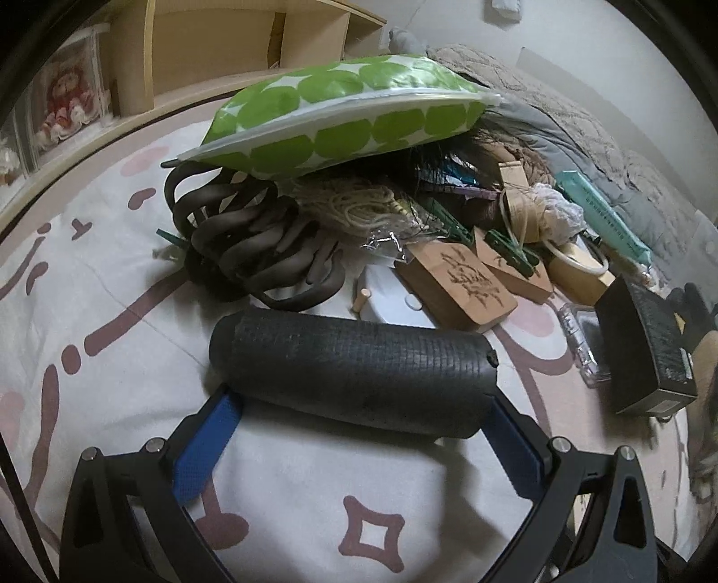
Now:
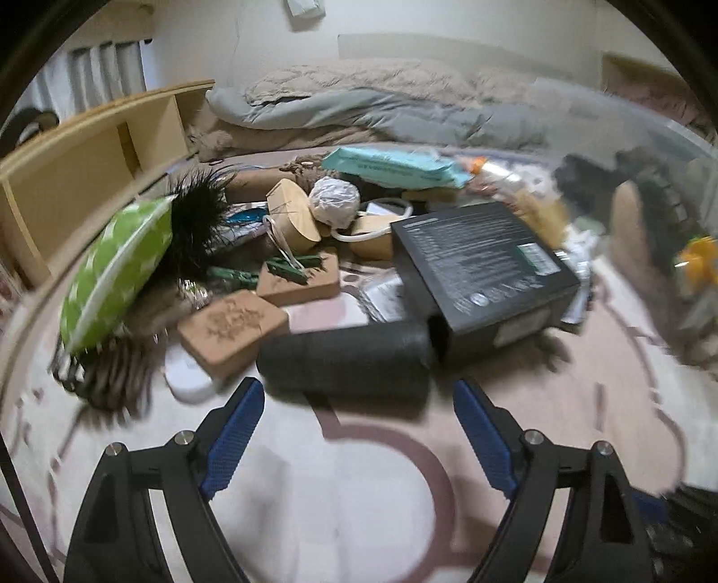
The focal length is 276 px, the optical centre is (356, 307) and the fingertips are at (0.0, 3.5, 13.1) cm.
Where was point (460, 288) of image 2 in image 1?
[662, 358]
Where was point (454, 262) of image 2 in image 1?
[658, 335]
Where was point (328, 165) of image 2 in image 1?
[557, 178]
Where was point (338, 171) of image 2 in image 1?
[564, 189]
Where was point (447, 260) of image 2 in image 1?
[655, 331]
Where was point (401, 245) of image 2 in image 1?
[628, 299]
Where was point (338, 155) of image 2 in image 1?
[571, 177]
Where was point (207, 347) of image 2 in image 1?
[459, 295]
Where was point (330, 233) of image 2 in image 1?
[542, 240]
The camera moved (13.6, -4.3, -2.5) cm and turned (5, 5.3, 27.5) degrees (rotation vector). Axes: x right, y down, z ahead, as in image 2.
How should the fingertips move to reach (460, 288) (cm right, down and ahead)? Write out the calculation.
Match in image 1: (662, 358)
Lens distortion: too large to triangulate
Estimated depth ≈ 13.6 cm
Right of the camera ≈ 5.4 cm
Down from the camera ≈ -1.0 cm
From the fingertips = (right, down, depth) − fingertips = (5.4, -1.0, 13.6) − (0.0, 3.5, 13.1) = (5.4, -4.5, 0.5) cm
Between the fingers? no
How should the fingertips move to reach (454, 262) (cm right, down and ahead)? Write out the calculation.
Match in image 1: (658, 335)
Lens distortion: too large to triangulate
Estimated depth ≈ 14.7 cm
Right of the camera ≈ 5.5 cm
Down from the camera ≈ -2.5 cm
From the fingertips = (right, down, depth) − fingertips = (5.5, -2.5, 14.7) − (0.0, 3.5, 13.1) = (5.5, -6.0, 1.6) cm
Between the fingers? no
